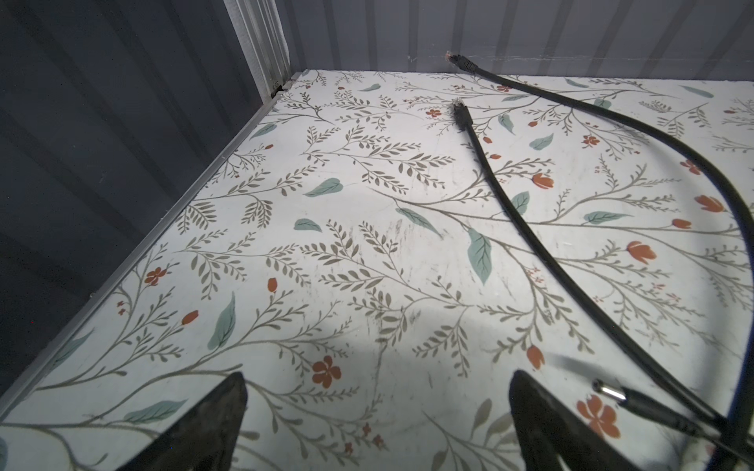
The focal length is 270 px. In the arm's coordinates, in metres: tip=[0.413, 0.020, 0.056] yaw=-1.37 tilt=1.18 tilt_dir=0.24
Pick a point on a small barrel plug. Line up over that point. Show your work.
Small barrel plug: at (609, 392)
Spot straight below the gripper: (382, 412)
Offset right in the image ≈ 0.097 m
Offset up in the image ≈ 0.002 m
Image right, in the arm's axes = (cos(yaw), sin(yaw)) = (cos(-1.37), sin(-1.37)) = (0.199, -0.980)
Image up, in the arm's axes = (-sin(yaw), cos(yaw)) = (0.980, 0.199)
Move = offset right * image right + offset up * image up = 0.097 * (0.199, -0.980) + 0.002 * (0.980, 0.199) = (0.021, -0.095) m
New position = tip + move = (0.413, 0.020) + (0.021, -0.095) = (0.434, -0.075) m
Length of the move = sqrt(0.021^2 + (-0.095)^2) = 0.097 m
Lined up before the move (within 0.02 m)? 0.097 >= 0.02, so no
